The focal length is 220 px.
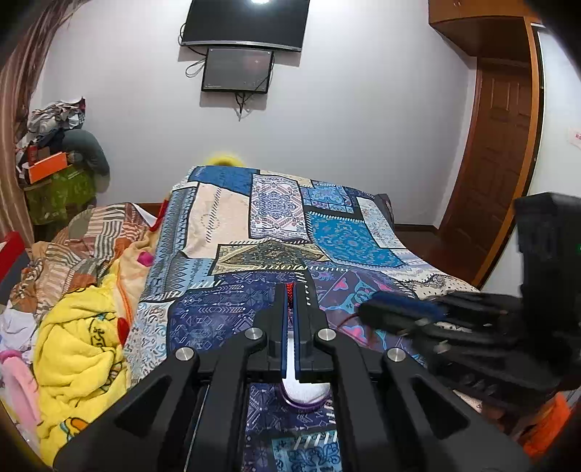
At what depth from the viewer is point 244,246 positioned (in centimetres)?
51.5

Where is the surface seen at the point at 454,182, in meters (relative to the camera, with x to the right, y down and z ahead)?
(1.627, -0.508, 1.742)

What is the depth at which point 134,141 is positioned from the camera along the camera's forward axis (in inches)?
43.55

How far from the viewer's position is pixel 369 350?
0.072m

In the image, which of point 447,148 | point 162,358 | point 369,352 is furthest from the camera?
point 447,148

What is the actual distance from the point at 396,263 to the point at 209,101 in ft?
4.325

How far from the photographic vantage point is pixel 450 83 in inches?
50.23

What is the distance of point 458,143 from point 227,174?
2.189 m

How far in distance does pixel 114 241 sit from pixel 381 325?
888 mm

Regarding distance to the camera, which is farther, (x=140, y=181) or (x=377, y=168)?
(x=377, y=168)

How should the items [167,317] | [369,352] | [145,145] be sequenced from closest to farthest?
[369,352] → [167,317] → [145,145]

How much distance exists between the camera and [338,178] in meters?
1.589

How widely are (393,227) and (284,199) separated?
119.3 centimetres

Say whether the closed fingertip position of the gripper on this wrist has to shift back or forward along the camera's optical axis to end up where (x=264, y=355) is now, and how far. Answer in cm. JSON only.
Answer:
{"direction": "back", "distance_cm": 5.9}

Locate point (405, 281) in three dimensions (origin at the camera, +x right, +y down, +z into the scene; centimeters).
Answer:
(24.4, 10.3, 42.4)

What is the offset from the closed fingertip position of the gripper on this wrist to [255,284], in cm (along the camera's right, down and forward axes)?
(-5.3, 4.0, 18.9)

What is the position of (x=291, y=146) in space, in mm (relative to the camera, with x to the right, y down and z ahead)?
(1, -578, 1395)

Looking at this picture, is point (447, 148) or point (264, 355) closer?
point (264, 355)

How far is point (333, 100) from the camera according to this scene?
4.177 ft

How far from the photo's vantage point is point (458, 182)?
66.59 inches

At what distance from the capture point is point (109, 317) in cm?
28.4

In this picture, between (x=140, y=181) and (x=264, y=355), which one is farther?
(x=140, y=181)

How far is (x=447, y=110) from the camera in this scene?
1.414 m

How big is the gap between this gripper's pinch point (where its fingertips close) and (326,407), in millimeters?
174

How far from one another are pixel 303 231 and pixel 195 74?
3.933ft

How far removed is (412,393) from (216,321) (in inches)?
10.34

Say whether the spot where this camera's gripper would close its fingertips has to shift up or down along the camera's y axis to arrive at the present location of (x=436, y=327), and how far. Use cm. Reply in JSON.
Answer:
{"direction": "down", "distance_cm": 1.8}
